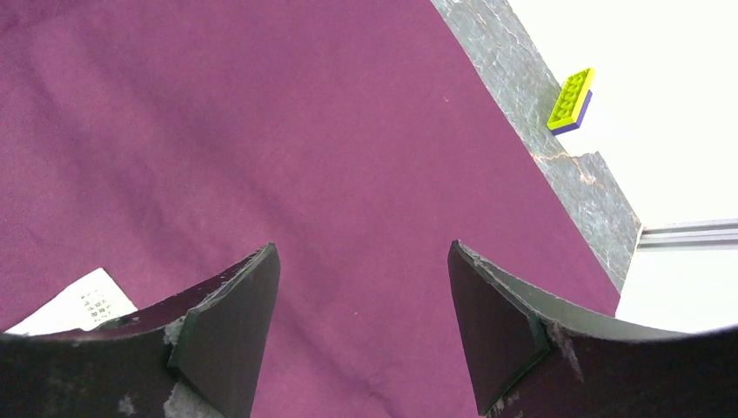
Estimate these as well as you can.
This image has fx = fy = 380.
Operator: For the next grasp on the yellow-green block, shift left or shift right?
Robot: Right, that's it.
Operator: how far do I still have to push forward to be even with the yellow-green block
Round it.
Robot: 0.29 m in the pointing direction.
